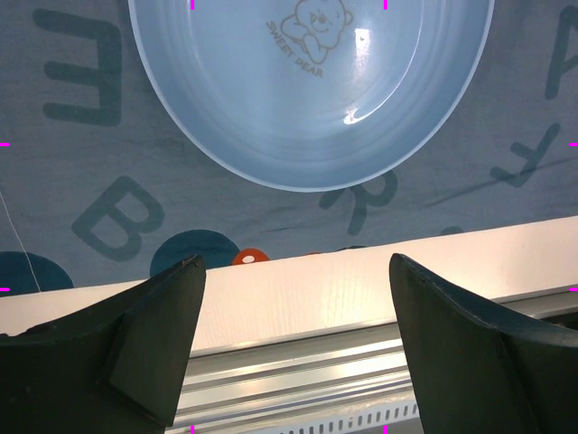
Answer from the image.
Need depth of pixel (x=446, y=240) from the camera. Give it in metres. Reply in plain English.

The camera is separated from pixel (x=446, y=240) by 0.307 m.

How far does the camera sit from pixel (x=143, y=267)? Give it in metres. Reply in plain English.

Judging by eye, pixel (x=143, y=267) is 0.260 m from the camera.

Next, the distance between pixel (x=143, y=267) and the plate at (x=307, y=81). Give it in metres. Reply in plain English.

As the crow flies, pixel (x=143, y=267) to the plate at (x=307, y=81) is 0.175 m.

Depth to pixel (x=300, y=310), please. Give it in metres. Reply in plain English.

Looking through the camera, pixel (x=300, y=310) is about 0.311 m away.

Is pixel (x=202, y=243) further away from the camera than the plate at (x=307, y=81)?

Yep.

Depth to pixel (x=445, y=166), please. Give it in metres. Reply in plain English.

The camera's distance to pixel (x=445, y=166) comes out to 0.271 m.

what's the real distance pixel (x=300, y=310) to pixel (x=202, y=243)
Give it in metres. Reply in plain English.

Measured in 3D, the distance from pixel (x=300, y=310) to pixel (x=202, y=243) is 0.108 m.

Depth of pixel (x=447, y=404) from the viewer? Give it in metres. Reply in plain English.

The camera's distance to pixel (x=447, y=404) comes out to 0.091 m.

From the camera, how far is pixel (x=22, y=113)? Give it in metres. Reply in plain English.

The camera is separated from pixel (x=22, y=113) by 0.203 m.

